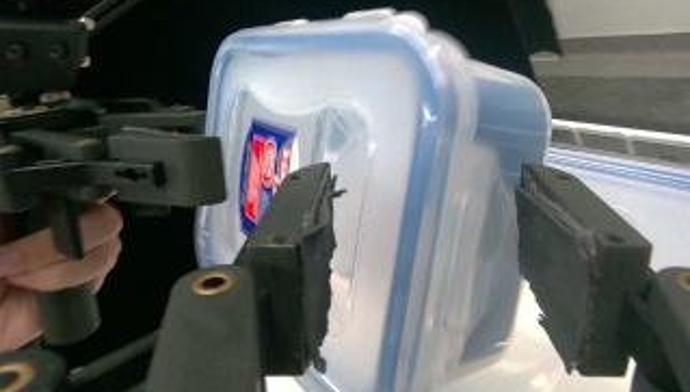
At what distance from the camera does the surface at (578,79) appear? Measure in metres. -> I'd say 1.62 m.
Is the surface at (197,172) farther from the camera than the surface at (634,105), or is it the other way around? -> The surface at (634,105).
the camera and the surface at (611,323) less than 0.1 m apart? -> yes
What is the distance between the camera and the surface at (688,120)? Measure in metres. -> I'd say 1.25 m.
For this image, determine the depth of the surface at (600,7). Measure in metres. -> 1.48 m or so.
